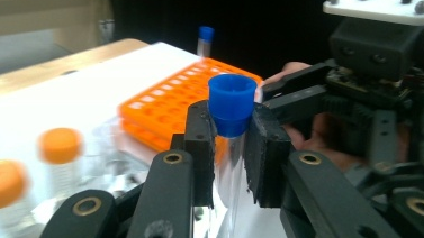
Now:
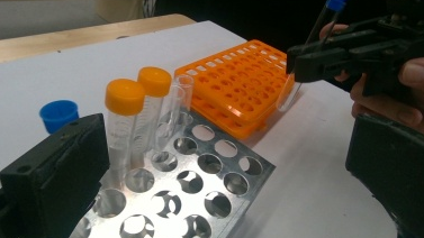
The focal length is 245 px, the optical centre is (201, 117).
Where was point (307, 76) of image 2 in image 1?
moved
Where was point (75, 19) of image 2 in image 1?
[32, 51]
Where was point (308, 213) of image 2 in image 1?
[272, 237]
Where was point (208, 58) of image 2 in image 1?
[154, 87]
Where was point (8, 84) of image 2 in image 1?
out of view
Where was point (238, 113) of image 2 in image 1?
hidden
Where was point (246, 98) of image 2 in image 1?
hidden
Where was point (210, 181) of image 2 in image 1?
out of view
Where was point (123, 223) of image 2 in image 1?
out of view
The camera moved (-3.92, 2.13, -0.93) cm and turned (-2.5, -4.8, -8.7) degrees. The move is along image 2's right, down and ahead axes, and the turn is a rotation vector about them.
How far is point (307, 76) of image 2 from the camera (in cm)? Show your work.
Match in image 1: it moved, so can't triangulate
Estimated depth ≈ 20.2 cm
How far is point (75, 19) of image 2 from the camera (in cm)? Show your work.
Match in image 1: (32, 51)
Lens distortion: small
Without the rotation = (32, 51) rotated by (2.5, 4.8, 8.7) degrees = (70, 21)
Parallax in x = 70 - 75 = -5 px, too small to triangulate
Estimated depth ≈ 192.9 cm
